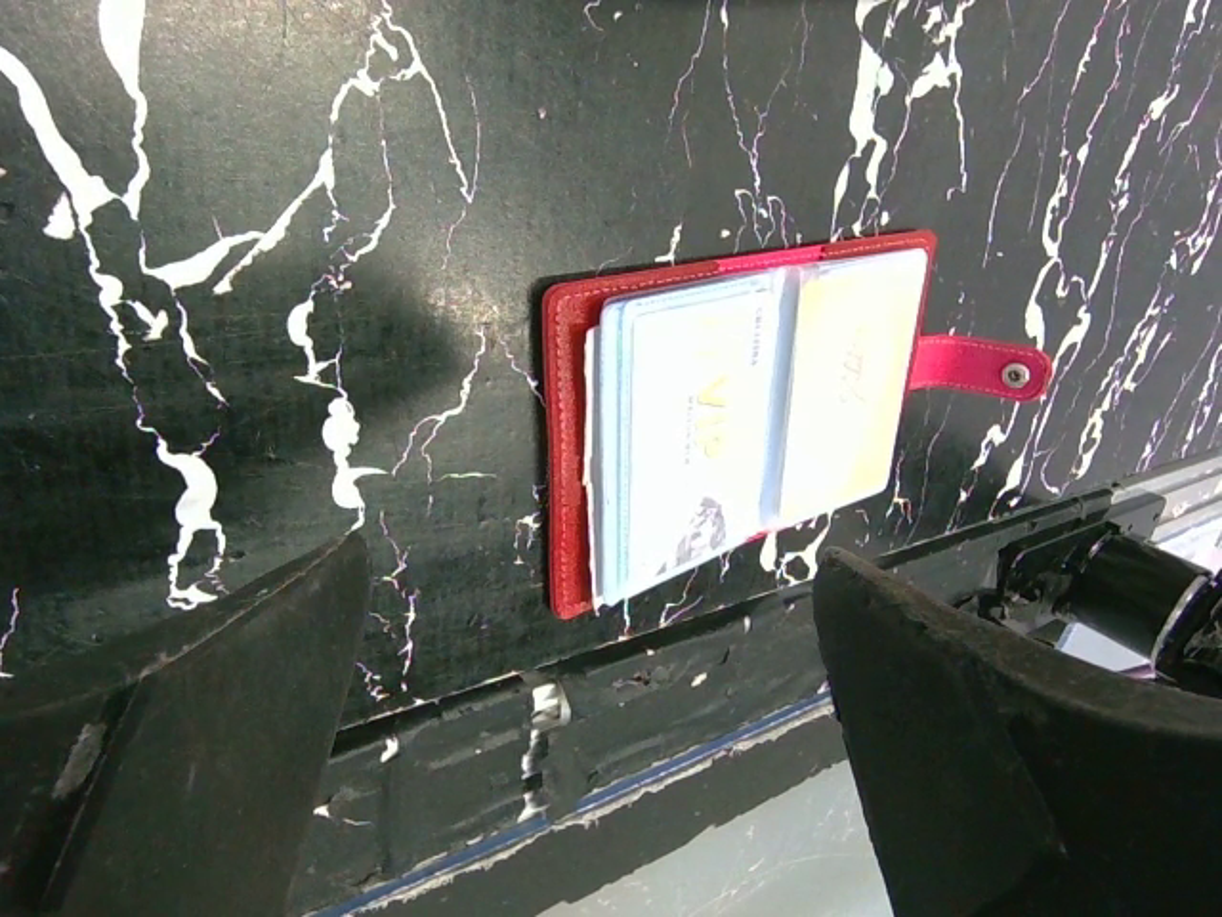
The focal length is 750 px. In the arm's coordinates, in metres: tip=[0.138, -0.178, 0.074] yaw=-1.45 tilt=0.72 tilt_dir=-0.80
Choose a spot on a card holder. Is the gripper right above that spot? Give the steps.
Card holder: pixel (944, 362)
Where the gripper would land: (457, 449)
Error right in the image ≈ 0.199 m
Error up in the image ≈ -0.011 m, after correcting for the viewing angle (in raw pixels, the point is above the landing spot)
Image right, in the arm's axes = (cos(yaw), sin(yaw)) = (cos(-1.45), sin(-1.45)) = (0.121, -0.993)
Image up, in the arm's axes = (-sin(yaw), cos(yaw)) = (0.993, 0.121)
Move = error right * image right + error up * image up = 0.199 * (0.121, -0.993) + (-0.011) * (0.993, 0.121) = (0.013, -0.199) m
New position = tip + move = (0.138, -0.178) + (0.013, -0.199) = (0.151, -0.377) m
Distance to move = sqrt(0.013^2 + (-0.199)^2) = 0.199 m
Lined up (within 0.02 m)? 0.199 >= 0.02, so no
